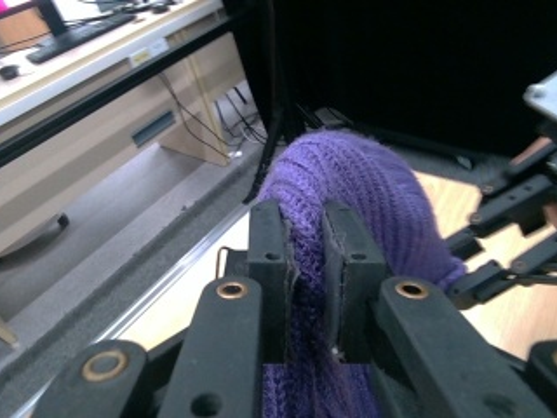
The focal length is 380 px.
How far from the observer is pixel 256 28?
1.405 meters

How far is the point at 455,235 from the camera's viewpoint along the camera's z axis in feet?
0.822

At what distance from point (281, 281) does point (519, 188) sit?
0.219 m

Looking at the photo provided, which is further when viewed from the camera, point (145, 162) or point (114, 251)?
point (145, 162)

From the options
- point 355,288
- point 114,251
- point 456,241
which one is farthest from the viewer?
point 114,251

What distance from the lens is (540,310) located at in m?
0.440

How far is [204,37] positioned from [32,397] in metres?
1.264

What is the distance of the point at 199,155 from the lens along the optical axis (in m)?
1.959

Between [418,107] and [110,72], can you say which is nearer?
[110,72]

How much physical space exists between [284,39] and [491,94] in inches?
29.50

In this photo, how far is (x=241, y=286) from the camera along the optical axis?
2.79 inches

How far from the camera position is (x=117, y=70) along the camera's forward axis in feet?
4.322

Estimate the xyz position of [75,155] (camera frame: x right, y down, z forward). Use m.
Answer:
(-0.725, -0.189, 1.312)

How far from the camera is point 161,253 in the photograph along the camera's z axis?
1495mm

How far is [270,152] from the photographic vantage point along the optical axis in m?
1.611

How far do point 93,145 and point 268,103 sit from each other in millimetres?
717

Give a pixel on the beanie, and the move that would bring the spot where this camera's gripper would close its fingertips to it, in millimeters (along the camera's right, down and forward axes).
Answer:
(345, 175), offset (18, -19, 13)

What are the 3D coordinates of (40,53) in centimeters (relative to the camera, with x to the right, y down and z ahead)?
(-85.6, -56.1, 131.2)
